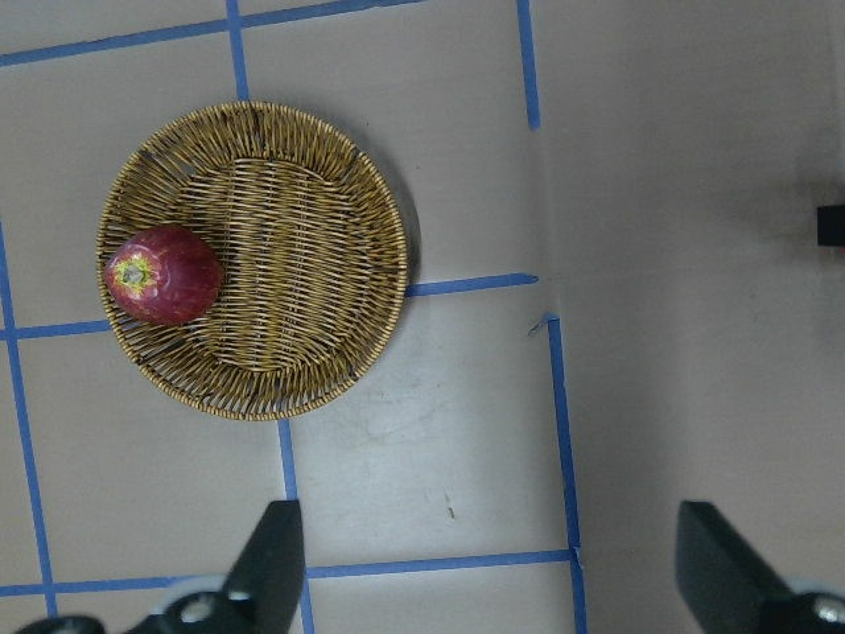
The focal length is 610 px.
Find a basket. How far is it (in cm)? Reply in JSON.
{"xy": [295, 210], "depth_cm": 51.3}
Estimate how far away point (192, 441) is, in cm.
53.6
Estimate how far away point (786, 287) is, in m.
0.495
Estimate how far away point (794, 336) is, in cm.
49.6
